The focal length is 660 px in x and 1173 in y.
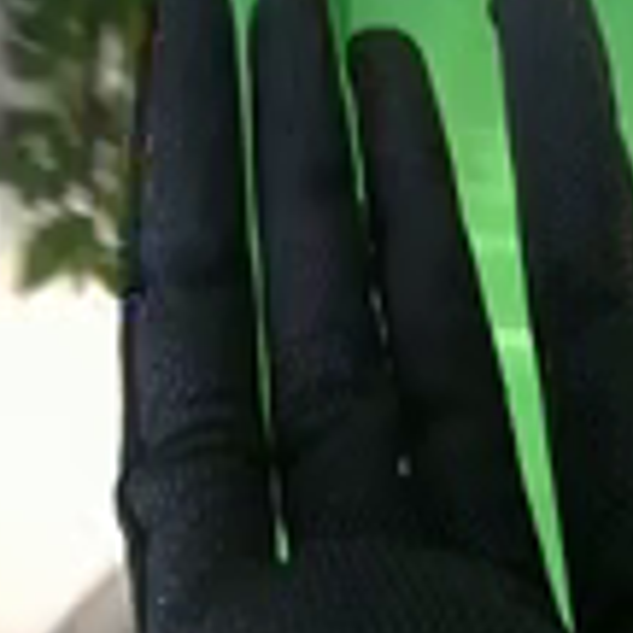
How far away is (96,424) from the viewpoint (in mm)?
3509

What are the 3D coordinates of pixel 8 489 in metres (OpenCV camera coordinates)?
(-1.233, 0.389, 3.068)

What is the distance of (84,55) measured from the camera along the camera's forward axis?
2.927m

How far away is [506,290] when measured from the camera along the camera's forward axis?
1.180m

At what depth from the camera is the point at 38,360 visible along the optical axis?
3.164 meters

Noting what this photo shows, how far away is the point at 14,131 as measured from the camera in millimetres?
2910

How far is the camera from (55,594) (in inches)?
131.46

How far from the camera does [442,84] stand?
1170 millimetres

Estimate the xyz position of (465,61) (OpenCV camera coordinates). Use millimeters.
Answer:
(266, -257, 1149)

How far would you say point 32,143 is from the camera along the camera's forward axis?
2915 mm

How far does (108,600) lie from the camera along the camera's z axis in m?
3.683
